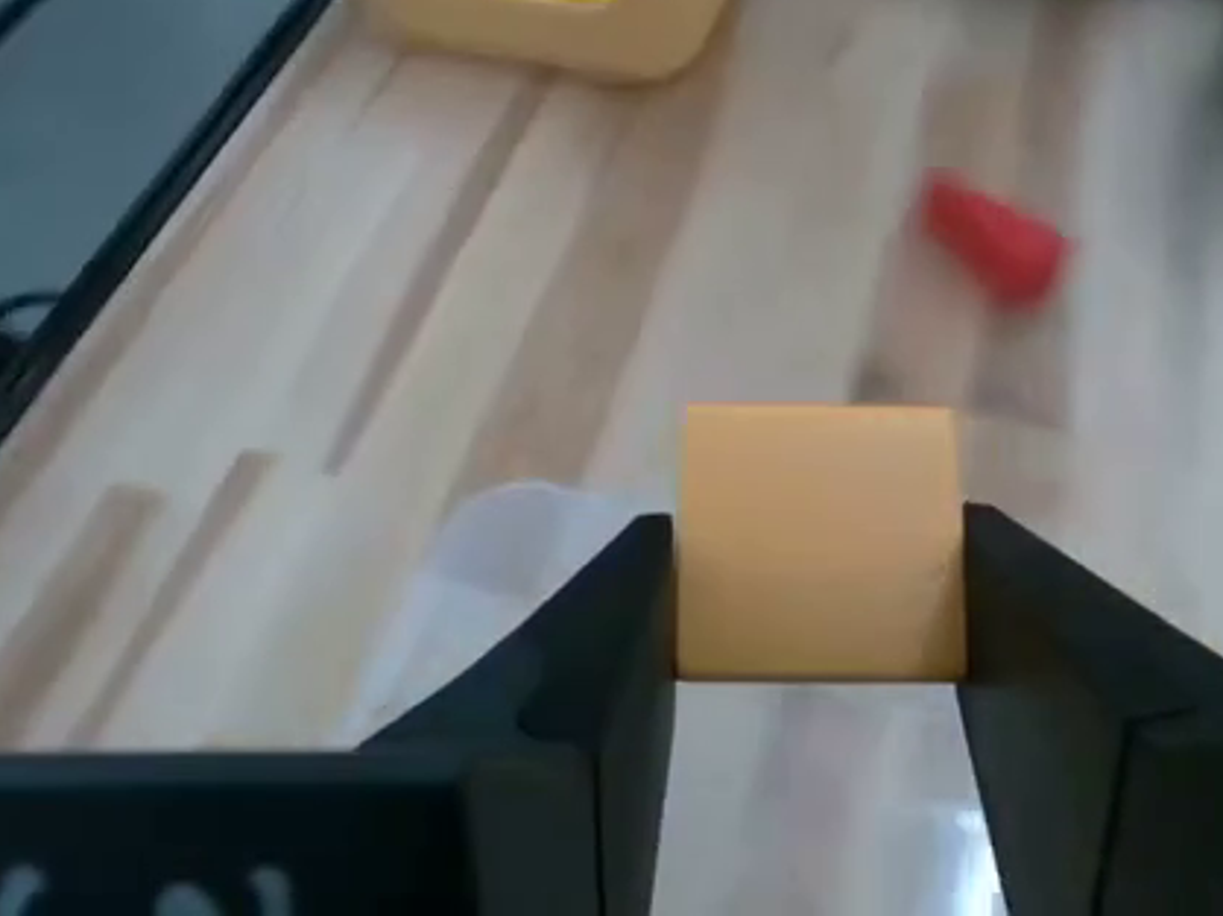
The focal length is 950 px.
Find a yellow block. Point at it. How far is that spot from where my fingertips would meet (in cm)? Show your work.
Where the fingertips would meet: at (786, 558), depth ≈ 10.9 cm
Yellow block: at (820, 598), depth ≈ 9.5 cm
Ahead = object depth - fingertip depth = 9.5 - 10.9 = -1.4 cm
Right of the fingertips ≈ 0.2 cm
Down from the fingertips ≈ 0.2 cm
Total distance = √(ahead² + right² + down²) = √((-1.4)² + 0.2² + 0.2²) = 1.4 cm
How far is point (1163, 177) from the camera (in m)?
0.418
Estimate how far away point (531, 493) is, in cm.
35.7
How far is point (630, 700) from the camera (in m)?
0.073
